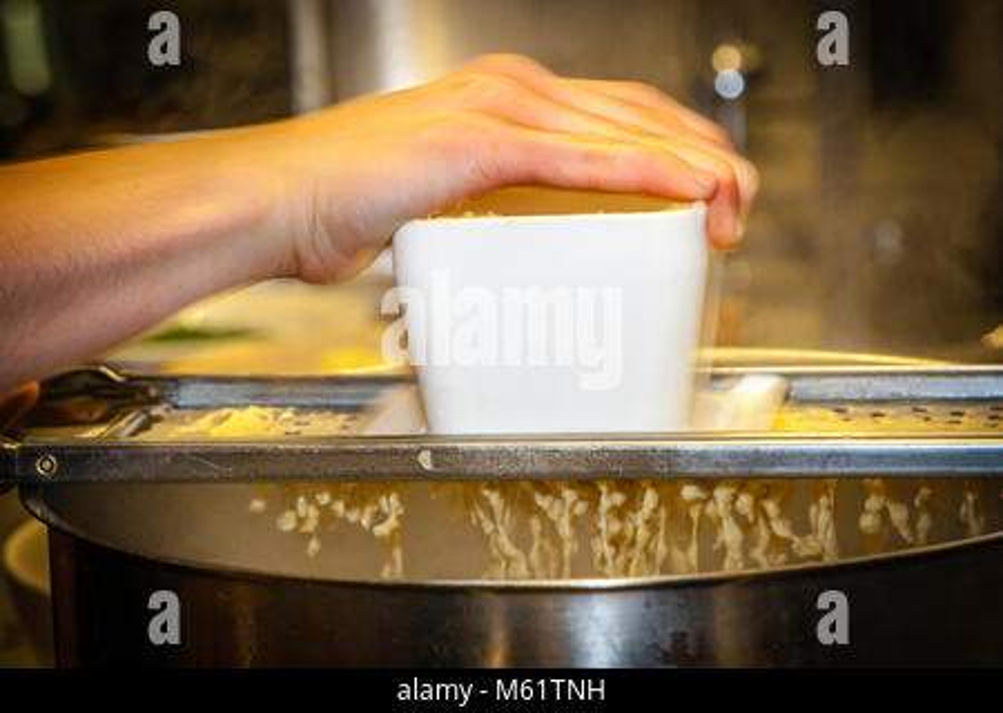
**Would the white plastic container go between two walls 200 millimetres apart? True or false?**
True.

